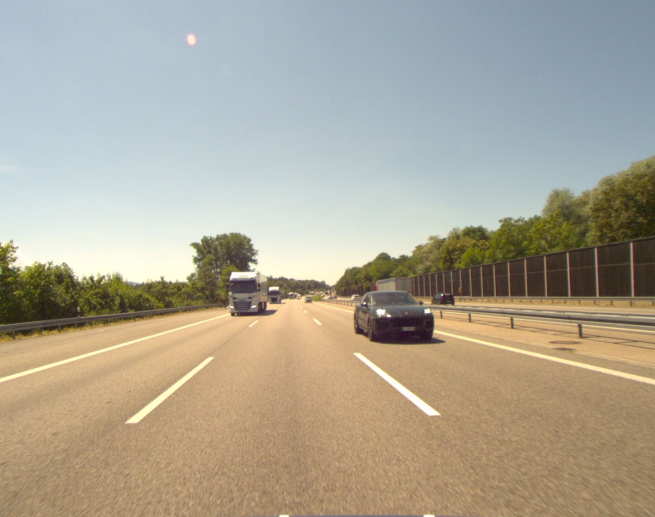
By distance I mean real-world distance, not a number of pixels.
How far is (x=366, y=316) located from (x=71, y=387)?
11.2 metres

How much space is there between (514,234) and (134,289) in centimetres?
4937

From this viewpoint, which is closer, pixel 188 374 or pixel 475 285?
pixel 188 374

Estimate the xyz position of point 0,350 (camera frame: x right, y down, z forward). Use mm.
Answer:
(-11883, 3332, 14075)

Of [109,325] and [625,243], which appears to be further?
[625,243]

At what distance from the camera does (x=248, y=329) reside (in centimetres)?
2142

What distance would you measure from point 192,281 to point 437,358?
220ft

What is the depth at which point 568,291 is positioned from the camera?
1833 inches

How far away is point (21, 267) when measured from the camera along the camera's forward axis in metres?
25.4

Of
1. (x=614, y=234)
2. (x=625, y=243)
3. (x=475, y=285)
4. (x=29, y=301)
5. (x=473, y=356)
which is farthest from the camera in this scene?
(x=475, y=285)

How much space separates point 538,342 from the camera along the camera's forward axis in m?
13.7

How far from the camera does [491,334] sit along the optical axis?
16.5 meters

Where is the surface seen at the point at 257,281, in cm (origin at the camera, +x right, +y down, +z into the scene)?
(-644, 215, 3764)

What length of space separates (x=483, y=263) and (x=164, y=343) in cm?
6680

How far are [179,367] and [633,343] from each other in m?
12.3

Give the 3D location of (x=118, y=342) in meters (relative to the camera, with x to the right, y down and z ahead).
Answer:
(-8.43, 3.38, 16.12)

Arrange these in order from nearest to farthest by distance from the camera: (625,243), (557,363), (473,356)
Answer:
(557,363) < (473,356) < (625,243)

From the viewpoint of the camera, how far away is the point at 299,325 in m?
23.2

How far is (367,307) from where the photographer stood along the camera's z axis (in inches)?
690

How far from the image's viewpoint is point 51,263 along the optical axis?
101ft

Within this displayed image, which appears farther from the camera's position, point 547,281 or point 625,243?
point 547,281

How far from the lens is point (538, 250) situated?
57.9 meters

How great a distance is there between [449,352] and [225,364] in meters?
6.13
